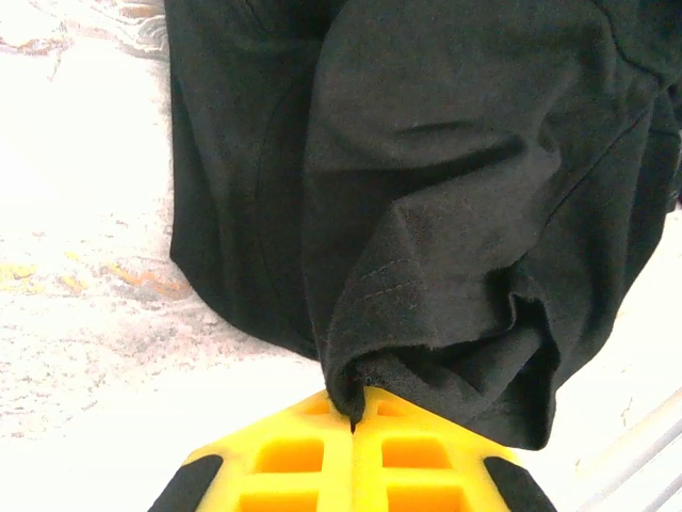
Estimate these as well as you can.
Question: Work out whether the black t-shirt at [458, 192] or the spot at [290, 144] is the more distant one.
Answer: spot at [290, 144]

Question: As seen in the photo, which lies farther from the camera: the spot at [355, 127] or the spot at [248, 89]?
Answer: spot at [248, 89]

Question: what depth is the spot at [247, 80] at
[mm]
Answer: 150

